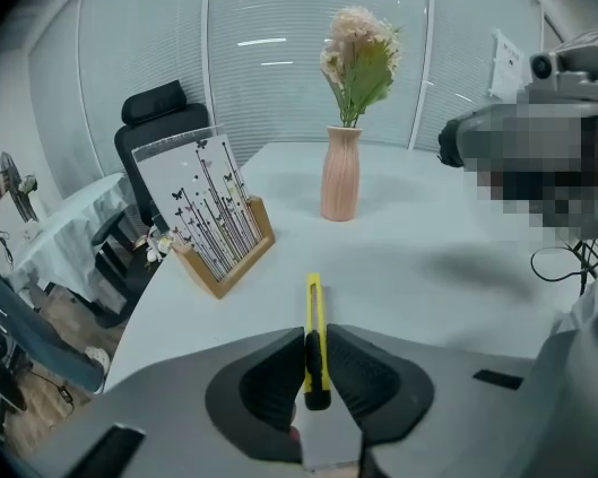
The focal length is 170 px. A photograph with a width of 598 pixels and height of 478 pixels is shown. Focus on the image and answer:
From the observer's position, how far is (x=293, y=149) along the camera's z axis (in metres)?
0.69

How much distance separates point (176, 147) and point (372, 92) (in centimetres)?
22.6

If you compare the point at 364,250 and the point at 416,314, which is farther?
the point at 364,250

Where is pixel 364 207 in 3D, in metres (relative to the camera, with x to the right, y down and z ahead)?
(0.117, -0.058, 0.289)

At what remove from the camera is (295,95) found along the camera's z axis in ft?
2.32

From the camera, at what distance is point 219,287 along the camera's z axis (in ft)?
0.53

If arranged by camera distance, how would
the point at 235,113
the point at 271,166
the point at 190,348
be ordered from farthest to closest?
the point at 235,113 > the point at 271,166 > the point at 190,348

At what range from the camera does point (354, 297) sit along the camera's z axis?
0.16 metres

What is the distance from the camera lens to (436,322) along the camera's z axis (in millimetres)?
122

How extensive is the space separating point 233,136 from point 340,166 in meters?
0.90

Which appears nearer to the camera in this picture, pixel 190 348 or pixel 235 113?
pixel 190 348

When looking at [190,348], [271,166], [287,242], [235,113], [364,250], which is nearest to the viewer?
[190,348]

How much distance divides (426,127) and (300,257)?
1.11 meters

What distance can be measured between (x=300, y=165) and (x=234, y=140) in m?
0.61

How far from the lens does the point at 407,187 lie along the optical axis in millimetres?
363

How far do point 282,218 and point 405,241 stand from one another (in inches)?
7.45

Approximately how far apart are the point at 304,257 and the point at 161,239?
0.80 m

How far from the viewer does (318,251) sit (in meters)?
0.21

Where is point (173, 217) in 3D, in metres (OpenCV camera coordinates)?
(-0.105, -0.018, 0.127)

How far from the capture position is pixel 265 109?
2.477 ft

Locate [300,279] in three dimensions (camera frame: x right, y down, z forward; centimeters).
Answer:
(0.1, 4.3, 17.9)

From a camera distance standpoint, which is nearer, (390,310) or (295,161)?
(390,310)

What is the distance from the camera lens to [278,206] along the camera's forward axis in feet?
0.99
